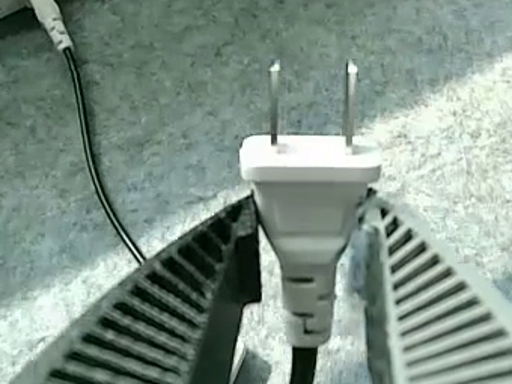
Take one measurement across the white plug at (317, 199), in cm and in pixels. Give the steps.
Physical size ≈ 2.1 cm
Edges: (261, 215), (374, 184)
Apparent size = √((374 − 261)² + (215 − 184)²) = 117 px
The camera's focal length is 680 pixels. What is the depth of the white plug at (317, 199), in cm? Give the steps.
Depth = focal length × physical size / apparent size = 680 × 2.1 / 117 = 12.2 cm
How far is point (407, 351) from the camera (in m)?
0.086
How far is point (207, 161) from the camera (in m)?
0.305
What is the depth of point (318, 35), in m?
0.343
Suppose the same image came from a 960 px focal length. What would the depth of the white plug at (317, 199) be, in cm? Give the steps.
Depth = focal length × physical size / apparent size = 960 × 2.1 / 117 = 17.2 cm
